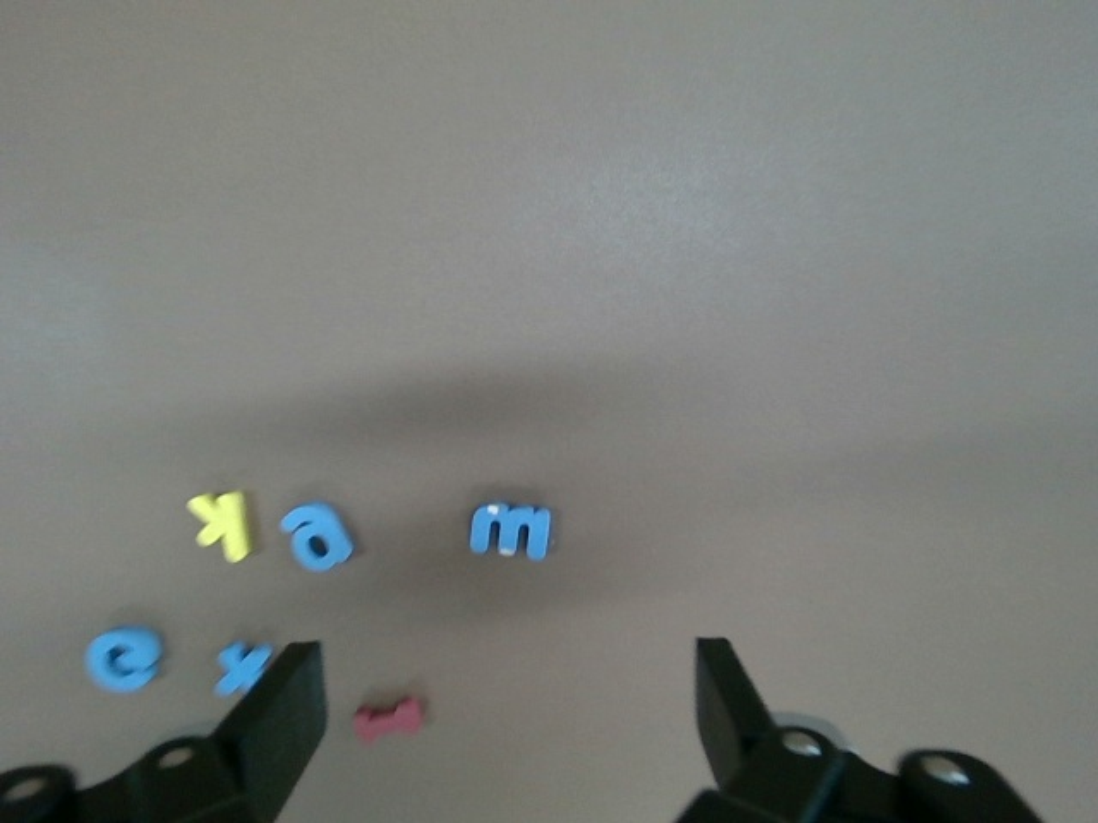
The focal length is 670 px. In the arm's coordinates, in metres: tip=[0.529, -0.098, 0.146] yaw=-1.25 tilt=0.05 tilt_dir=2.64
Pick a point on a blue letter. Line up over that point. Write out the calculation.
Blue letter: pixel (520, 518)
Going straight down, the gripper lands at: (537, 490)
Gap right in the picture ~ -0.007 m
Gap up in the picture ~ -0.012 m
Picture right, in the arm's axes = (cos(yaw), sin(yaw)) = (cos(-1.25), sin(-1.25)) = (0.315, -0.949)
Picture up, in the arm's axes = (-sin(yaw), cos(yaw)) = (0.949, 0.315)
Move = gap right * picture right + gap up * picture up = -0.007 * (0.315, -0.949) + (-0.012) * (0.949, 0.315) = (-0.014, 0.003) m
New position = tip + move = (0.529, -0.098) + (-0.014, 0.003) = (0.515, -0.095) m
Distance to move = sqrt((-0.014)**2 + 0.003**2) = 0.014 m
Lined up to begin with (within 0.02 m)? 0.014 < 0.02, so yes
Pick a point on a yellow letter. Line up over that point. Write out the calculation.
Yellow letter: pixel (223, 513)
Going straight down, the gripper lands at: (537, 490)
Gap right in the picture ~ -0.150 m
Gap up in the picture ~ -0.008 m
Picture right, in the arm's axes = (cos(yaw), sin(yaw)) = (cos(-1.25), sin(-1.25)) = (0.315, -0.949)
Picture up, in the arm's axes = (-sin(yaw), cos(yaw)) = (0.949, 0.315)
Move = gap right * picture right + gap up * picture up = -0.150 * (0.315, -0.949) + (-0.008) * (0.949, 0.315) = (-0.055, 0.140) m
New position = tip + move = (0.529, -0.098) + (-0.055, 0.140) = (0.474, 0.042) m
Distance to move = sqrt((-0.055)**2 + 0.140**2) = 0.150 m
Lined up to begin with (within 0.02 m)? 0.150 >= 0.02, so no
